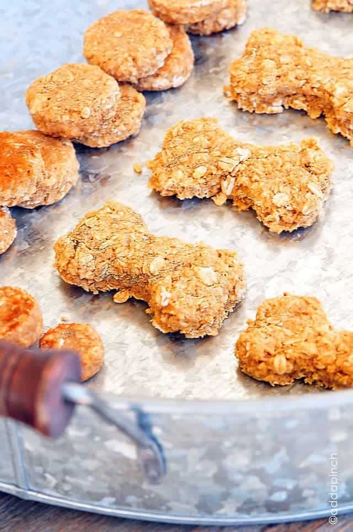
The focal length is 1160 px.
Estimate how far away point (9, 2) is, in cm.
61.8
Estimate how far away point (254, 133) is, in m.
0.548
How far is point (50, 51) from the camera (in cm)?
59.0
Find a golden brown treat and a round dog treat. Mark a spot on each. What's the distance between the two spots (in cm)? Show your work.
Golden brown treat: at (152, 270), depth ≈ 46.9 cm
Round dog treat: at (72, 100), depth ≈ 51.3 cm
Difference across the image ≈ 8.3 cm
Depth difference = 51.3 − 46.9 = 4.4 cm
Total distance = √(difference across the image² + depth difference²) = √(8.3² + 4.4²) = 9.4 cm
